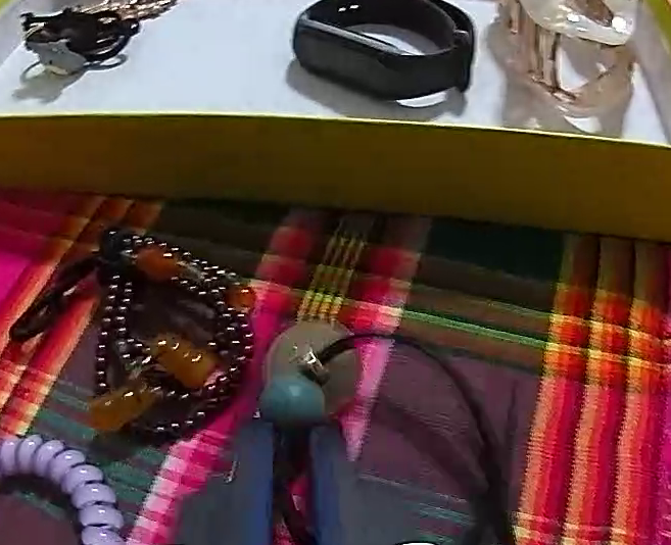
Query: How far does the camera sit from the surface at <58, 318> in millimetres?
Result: 156
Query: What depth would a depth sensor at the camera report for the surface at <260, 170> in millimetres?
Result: 164
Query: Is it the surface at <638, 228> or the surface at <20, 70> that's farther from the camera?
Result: surface at <20, 70>
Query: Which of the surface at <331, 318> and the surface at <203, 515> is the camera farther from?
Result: surface at <331, 318>
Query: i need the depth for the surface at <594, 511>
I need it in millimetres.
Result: 117
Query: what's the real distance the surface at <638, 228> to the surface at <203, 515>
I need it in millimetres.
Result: 133
